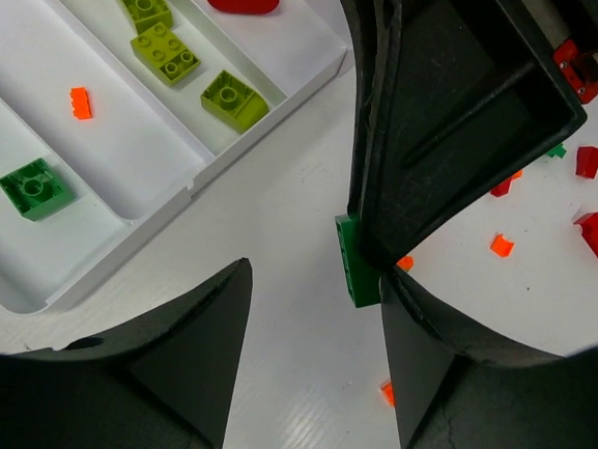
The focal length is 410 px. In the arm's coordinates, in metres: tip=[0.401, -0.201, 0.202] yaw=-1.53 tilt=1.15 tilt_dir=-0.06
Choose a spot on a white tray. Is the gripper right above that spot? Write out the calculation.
White tray: at (135, 162)
Spot straight below the gripper: (273, 300)
Gap right in the picture ≈ -0.116 m
Gap up in the picture ≈ 0.106 m
Picture right, in the arm's axes = (cos(yaw), sin(yaw)) = (cos(-1.53), sin(-1.53)) = (0.041, -0.999)
Picture up, in the arm's axes = (-sin(yaw), cos(yaw)) = (0.999, 0.041)
Move = gap right * picture right + gap up * picture up = -0.116 * (0.041, -0.999) + 0.106 * (0.999, 0.041) = (0.101, 0.120) m
Goal = tip + move = (0.401, -0.201) + (0.101, 0.120) = (0.502, -0.081) m
Length of the move = sqrt(0.101^2 + 0.120^2) = 0.157 m
Lined up (within 0.02 m)? 0.157 >= 0.02, so no
